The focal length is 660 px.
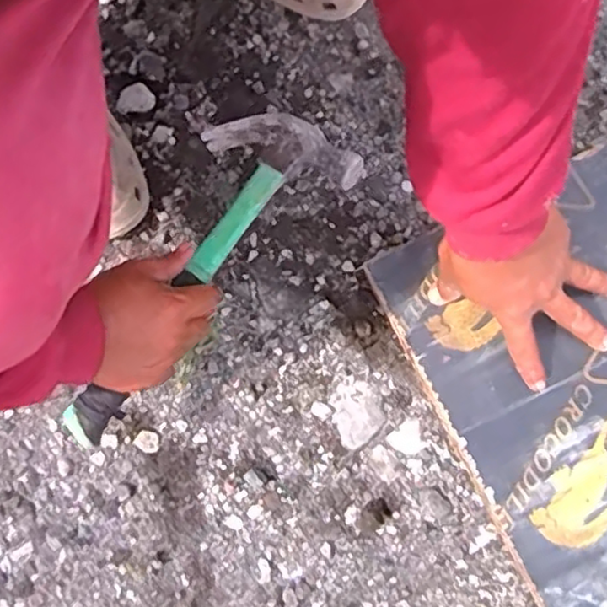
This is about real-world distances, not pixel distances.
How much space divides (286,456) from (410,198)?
0.260m

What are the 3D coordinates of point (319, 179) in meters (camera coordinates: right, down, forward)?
(0.016, -0.116, 0.621)

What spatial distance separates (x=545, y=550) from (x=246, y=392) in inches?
11.01

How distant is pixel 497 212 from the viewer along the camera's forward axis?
36.5 cm

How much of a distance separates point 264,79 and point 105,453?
38.6 cm

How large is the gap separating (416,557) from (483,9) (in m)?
0.443

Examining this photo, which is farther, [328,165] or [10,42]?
[328,165]

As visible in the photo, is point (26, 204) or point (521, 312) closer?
point (26, 204)

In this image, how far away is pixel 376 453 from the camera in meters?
0.571

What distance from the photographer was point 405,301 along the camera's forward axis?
528 mm

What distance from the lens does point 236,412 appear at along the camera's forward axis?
1.968ft

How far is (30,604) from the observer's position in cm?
59.6

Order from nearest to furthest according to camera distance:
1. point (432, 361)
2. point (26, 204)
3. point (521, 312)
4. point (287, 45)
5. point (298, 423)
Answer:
point (26, 204) < point (521, 312) < point (432, 361) < point (298, 423) < point (287, 45)

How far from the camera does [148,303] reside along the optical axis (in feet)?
1.585

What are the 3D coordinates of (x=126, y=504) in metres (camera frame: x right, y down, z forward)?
(-0.159, 0.181, 0.601)

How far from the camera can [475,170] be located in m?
0.351

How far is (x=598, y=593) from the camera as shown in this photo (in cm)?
46.5

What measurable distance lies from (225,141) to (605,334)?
0.352 meters

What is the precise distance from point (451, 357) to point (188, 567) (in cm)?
29.5

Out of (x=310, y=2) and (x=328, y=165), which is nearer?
(x=328, y=165)

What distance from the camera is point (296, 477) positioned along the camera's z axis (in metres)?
0.583

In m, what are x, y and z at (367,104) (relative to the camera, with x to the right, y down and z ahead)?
(0.061, -0.190, 0.626)

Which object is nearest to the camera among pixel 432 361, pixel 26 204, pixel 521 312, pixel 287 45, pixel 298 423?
pixel 26 204
